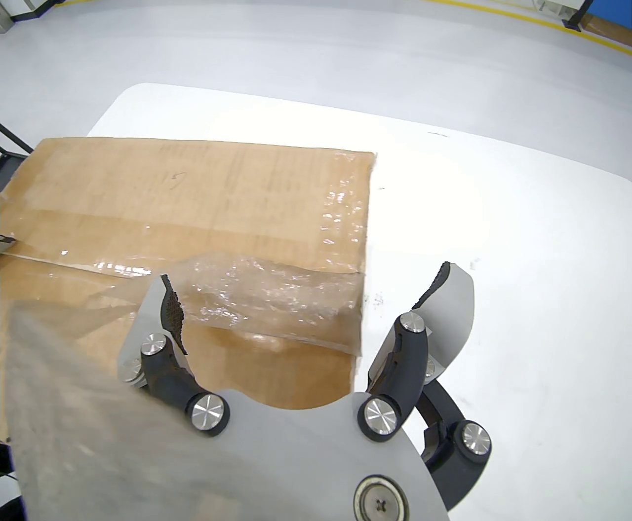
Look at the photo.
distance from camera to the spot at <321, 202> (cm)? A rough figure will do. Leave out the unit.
16

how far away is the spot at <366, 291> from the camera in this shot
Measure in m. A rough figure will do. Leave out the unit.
0.29

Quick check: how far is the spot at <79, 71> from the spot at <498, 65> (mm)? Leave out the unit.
3167

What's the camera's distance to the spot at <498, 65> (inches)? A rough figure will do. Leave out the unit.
57

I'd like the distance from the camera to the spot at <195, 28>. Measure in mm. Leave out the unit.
1857

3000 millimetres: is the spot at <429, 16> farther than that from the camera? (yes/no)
No.

